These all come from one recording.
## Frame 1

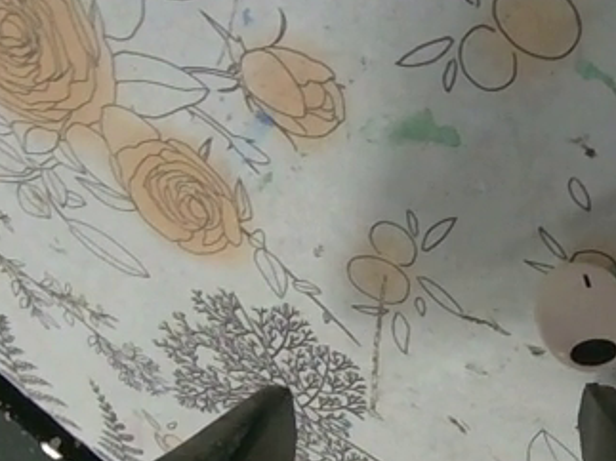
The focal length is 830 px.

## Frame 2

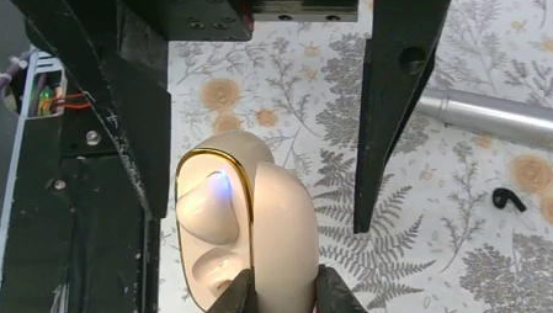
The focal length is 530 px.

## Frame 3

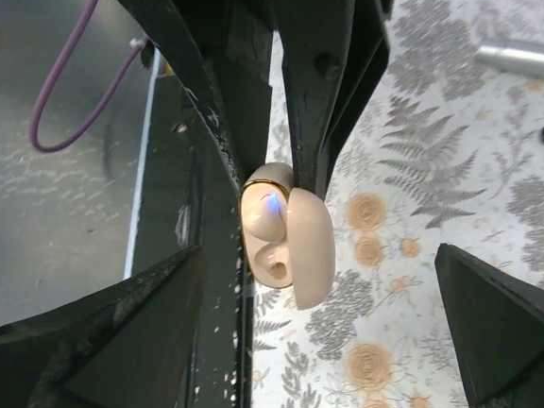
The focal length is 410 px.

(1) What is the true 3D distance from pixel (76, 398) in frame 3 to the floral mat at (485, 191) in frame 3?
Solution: Around 0.390 m.
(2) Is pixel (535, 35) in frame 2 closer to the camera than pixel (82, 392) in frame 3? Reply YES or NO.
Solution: NO.
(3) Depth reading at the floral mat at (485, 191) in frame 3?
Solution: Around 0.378 m.
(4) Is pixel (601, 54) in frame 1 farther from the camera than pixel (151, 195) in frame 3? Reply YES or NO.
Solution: NO.
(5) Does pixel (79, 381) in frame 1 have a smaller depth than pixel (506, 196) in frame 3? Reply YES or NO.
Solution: YES.
